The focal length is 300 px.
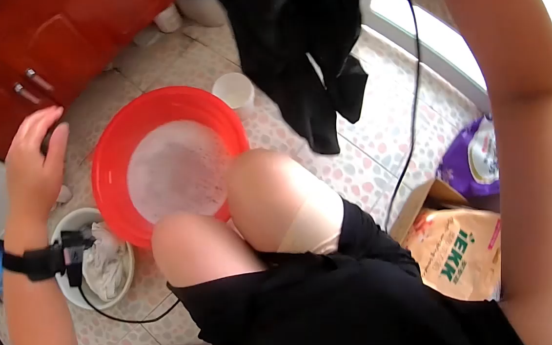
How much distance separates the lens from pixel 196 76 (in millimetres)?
1085

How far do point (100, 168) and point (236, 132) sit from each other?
441mm

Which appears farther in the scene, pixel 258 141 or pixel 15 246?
pixel 258 141

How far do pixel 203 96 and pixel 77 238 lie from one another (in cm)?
59.4

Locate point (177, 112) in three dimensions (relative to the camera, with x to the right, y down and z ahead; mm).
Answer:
(-280, -171, 815)

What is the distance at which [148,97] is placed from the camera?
79.5cm

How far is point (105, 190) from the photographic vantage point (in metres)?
0.808

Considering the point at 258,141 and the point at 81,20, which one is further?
the point at 258,141

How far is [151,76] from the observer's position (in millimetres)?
1078

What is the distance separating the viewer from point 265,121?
100.4 cm

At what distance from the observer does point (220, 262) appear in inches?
18.44

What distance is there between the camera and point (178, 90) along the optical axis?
80.1cm

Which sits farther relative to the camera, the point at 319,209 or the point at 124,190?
the point at 124,190

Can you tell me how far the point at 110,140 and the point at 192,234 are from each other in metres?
0.536

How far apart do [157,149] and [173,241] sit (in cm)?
53.5

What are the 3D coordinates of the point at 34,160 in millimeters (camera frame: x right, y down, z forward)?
(-257, -5, 246)

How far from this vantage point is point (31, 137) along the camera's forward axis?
248 millimetres

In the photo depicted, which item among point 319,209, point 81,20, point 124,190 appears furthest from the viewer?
point 124,190

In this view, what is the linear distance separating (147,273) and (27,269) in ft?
2.260

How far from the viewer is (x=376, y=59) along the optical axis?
1031 millimetres

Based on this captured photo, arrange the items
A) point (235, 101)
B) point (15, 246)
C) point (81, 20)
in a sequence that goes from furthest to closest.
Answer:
point (235, 101) → point (81, 20) → point (15, 246)

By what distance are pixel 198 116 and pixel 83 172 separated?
56.6 centimetres

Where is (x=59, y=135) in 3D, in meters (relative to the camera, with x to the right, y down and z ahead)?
(-0.242, -0.036, 0.271)
